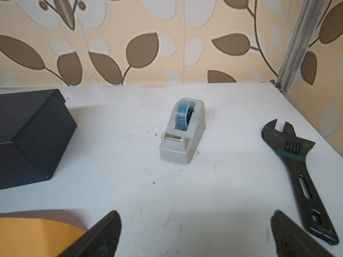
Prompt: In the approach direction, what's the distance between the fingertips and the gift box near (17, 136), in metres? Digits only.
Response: 0.098

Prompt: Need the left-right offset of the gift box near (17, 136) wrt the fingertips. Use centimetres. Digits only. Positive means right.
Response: -21.4

